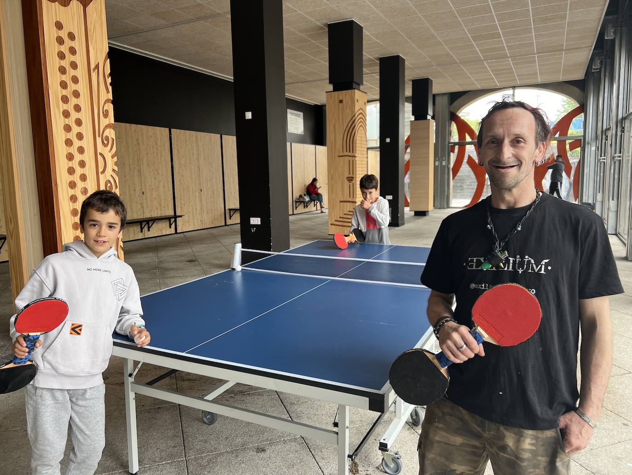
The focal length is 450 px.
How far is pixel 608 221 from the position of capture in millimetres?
10586

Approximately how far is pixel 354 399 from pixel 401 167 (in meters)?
11.1

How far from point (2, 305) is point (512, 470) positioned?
19.8 feet

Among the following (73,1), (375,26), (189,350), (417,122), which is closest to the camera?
(189,350)

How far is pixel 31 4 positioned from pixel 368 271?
119 inches

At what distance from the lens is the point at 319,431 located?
5.95 feet

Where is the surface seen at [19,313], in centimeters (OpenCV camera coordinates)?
(-95, 24, 143)

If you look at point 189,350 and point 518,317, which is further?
point 189,350

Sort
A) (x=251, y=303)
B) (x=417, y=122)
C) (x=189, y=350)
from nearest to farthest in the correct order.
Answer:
1. (x=189, y=350)
2. (x=251, y=303)
3. (x=417, y=122)

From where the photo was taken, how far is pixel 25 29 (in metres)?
3.19

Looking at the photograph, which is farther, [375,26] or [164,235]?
[164,235]

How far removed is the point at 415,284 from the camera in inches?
113

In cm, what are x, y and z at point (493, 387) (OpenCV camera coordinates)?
(50, 42, 125)

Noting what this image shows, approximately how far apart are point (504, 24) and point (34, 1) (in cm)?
900

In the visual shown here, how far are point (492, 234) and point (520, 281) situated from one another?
0.50ft

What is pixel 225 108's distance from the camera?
532 inches

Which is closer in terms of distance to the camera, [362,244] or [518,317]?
[518,317]

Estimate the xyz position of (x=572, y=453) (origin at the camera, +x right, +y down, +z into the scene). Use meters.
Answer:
(0.69, 0.58, 1.21)

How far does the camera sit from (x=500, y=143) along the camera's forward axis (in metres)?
1.25

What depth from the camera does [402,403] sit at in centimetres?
244

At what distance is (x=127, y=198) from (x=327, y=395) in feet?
32.6

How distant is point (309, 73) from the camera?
532 inches

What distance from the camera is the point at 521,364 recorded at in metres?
1.23
